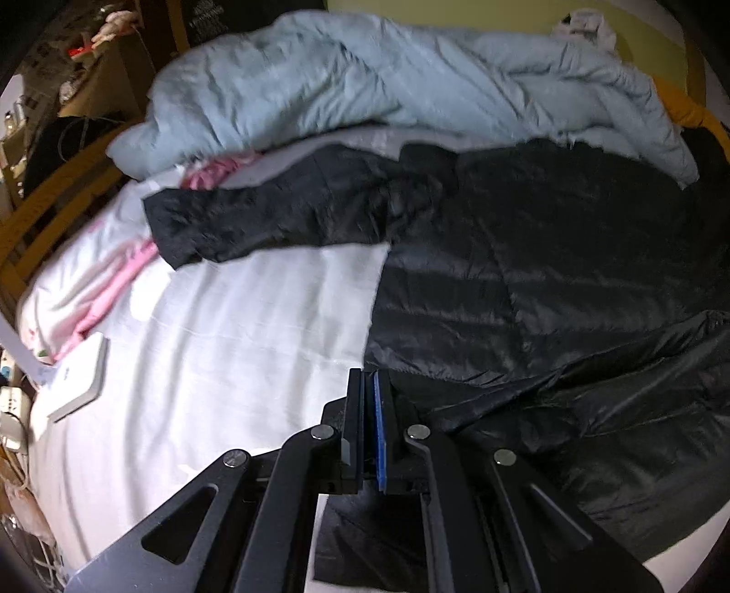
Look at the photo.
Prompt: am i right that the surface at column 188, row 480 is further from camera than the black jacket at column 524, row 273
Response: No.

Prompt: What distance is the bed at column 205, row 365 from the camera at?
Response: 17.9 cm.

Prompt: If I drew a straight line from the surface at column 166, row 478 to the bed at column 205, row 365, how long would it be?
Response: 9.0 cm.

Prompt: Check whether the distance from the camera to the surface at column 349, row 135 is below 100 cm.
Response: Yes.

